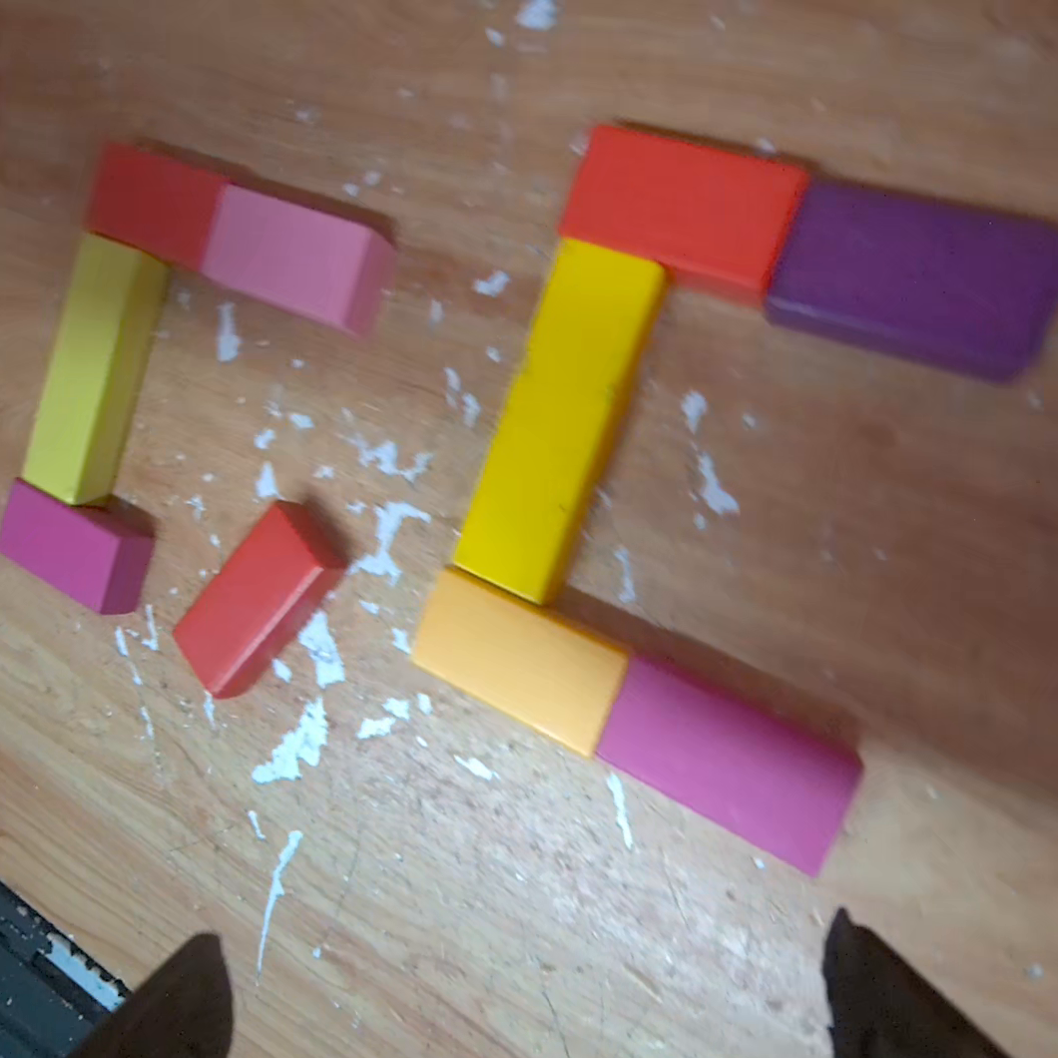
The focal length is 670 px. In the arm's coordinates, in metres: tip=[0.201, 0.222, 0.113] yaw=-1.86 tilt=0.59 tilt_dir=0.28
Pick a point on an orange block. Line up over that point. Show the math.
Orange block: pixel (672, 202)
Where the gripper would land: (654, 786)
Offset right in the picture: about 0.008 m
Offset up in the picture: about 0.145 m
Picture right, in the arm's axes = (cos(yaw), sin(yaw)) = (cos(-1.86), sin(-1.86)) = (-0.285, -0.958)
Picture up, in the arm's axes = (-sin(yaw), cos(yaw)) = (0.958, -0.285)
Move = offset right * picture right + offset up * picture up = 0.008 * (-0.285, -0.958) + 0.145 * (0.958, -0.285) = (0.137, -0.049) m
Goal = tip + move = (0.201, 0.222) + (0.137, -0.049) = (0.338, 0.173) m
Length of the move = sqrt(0.137^2 + (-0.049)^2) = 0.145 m
Lined up before moving (within 0.02 m)? 0.145 >= 0.02, so no
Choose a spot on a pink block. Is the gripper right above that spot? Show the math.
Pink block: pixel (752, 771)
Where the gripper would land: (654, 786)
Offset right in the picture: about 0.026 m
Offset up in the picture: about 0.010 m
Picture right, in the arm's axes = (cos(yaw), sin(yaw)) = (cos(-1.86), sin(-1.86)) = (-0.285, -0.958)
Picture up, in the arm's axes = (-sin(yaw), cos(yaw)) = (0.958, -0.285)
Move = offset right * picture right + offset up * picture up = 0.026 * (-0.285, -0.958) + 0.010 * (0.958, -0.285) = (0.002, -0.028) m
Goal = tip + move = (0.201, 0.222) + (0.002, -0.028) = (0.203, 0.194) m
Length of the move = sqrt(0.002^2 + (-0.028)^2) = 0.028 m
Lined up (within 0.02 m)? 0.028 >= 0.02, so no
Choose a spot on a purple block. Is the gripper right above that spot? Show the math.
Purple block: pixel (931, 280)
Where the gripper would land: (654, 786)
Offset right in the picture: about 0.066 m
Offset up in the picture: about 0.118 m
Picture right, in the arm's axes = (cos(yaw), sin(yaw)) = (cos(-1.86), sin(-1.86)) = (-0.285, -0.958)
Picture up, in the arm's axes = (-sin(yaw), cos(yaw)) = (0.958, -0.285)
Move = offset right * picture right + offset up * picture up = 0.066 * (-0.285, -0.958) + 0.118 * (0.958, -0.285) = (0.094, -0.097) m
Goal = tip + move = (0.201, 0.222) + (0.094, -0.097) = (0.295, 0.125) m
Length of the move = sqrt(0.094^2 + (-0.097)^2) = 0.135 m
Lined up (within 0.02 m)? 0.135 >= 0.02, so no
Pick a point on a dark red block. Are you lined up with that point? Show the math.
Dark red block: pixel (253, 609)
Where the gripper would land: (654, 786)
Offset right in the picture: about -0.129 m
Offset up in the picture: about 0.046 m
Picture right, in the arm's axes = (cos(yaw), sin(yaw)) = (cos(-1.86), sin(-1.86)) = (-0.285, -0.958)
Picture up, in the arm's axes = (-sin(yaw), cos(yaw)) = (0.958, -0.285)
Move = offset right * picture right + offset up * picture up = -0.129 * (-0.285, -0.958) + 0.046 * (0.958, -0.285) = (0.081, 0.110) m
Goal = tip + move = (0.201, 0.222) + (0.081, 0.110) = (0.282, 0.332) m
Length of the move = sqrt(0.081^2 + 0.110^2) = 0.137 m
Lined up (within 0.02 m)? 0.137 >= 0.02, so no
